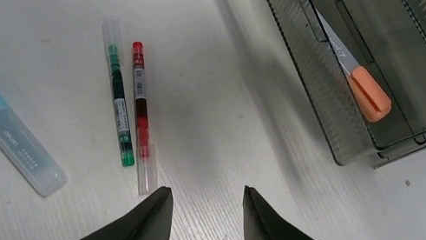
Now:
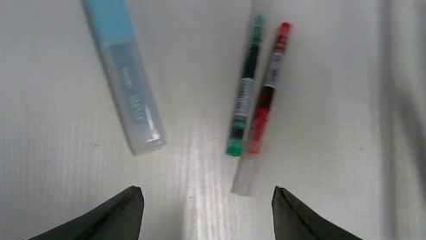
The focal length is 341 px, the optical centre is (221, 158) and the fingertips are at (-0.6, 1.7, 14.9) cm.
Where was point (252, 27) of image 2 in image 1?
[109, 56]
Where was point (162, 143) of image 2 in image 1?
[63, 178]
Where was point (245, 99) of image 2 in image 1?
[121, 116]
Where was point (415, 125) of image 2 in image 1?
[282, 79]
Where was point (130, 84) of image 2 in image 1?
[15, 142]
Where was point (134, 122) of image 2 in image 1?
[31, 170]
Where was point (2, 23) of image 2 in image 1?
out of view
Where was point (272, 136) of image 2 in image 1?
[157, 136]
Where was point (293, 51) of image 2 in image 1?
[152, 62]
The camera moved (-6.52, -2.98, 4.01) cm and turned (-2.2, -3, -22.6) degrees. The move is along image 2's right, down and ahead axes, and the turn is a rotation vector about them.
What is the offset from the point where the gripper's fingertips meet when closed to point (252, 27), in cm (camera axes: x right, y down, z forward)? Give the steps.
In image 1: (109, 56)
Lens distortion: small
Corrected for the turn = (109, 56) rotated by (2.2, 3, 22.6) degrees = (177, 11)
Shift in x = 177 - 252 = -75 px
Pixels from centre = 177 - 221 = -44 px
Depth = (focal length × move right - pixels from centre × move ahead) / shift = (341 × (-6.52) - (-44) × 4.01) / (-75) = (-2223.32 - (-176.44)) / (-75) = -2046.88 / (-75) = 27.3 cm
Right of the camera = (x - centre x) × depth / focal length = (252 - 221) × 27.3 / 341 = 2.5 cm
Down from the camera = (y - centre y) × depth / focal length = (27 - 158) × 27.3 / 341 = -10.5 cm
Offset = (right, down, depth) - fingertips = (2.5, -10.5, 27.3) - (-0.6, 1.7, 14.9) = (3.1, -12.2, 12.4) cm
Is that point where the fingertips would close? no
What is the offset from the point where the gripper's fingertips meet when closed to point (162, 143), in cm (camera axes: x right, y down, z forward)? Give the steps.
In image 1: (63, 178)
Lens distortion: small
Corrected for the turn = (63, 178) rotated by (2.2, 3, 22.6) degrees = (90, 107)
Shift in x = 90 - 162 = -72 px
Pixels from centre = 90 - 221 = -131 px
Depth = (focal length × move right - pixels from centre × move ahead) / shift = (341 × (-6.52) - (-131) × 4.01) / (-72) = (-2223.32 - (-525.31)) / (-72) = -1698.01 / (-72) = 23.6 cm
Right of the camera = (x - centre x) × depth / focal length = (162 - 221) × 23.6 / 341 = -4.1 cm
Down from the camera = (y - centre y) × depth / focal length = (143 - 158) × 23.6 / 341 = -1.0 cm
Offset = (right, down, depth) - fingertips = (-4.1, -1.0, 23.6) - (-0.6, 1.7, 14.9) = (-3.5, -2.7, 8.7) cm
Is that point where the fingertips would close? no
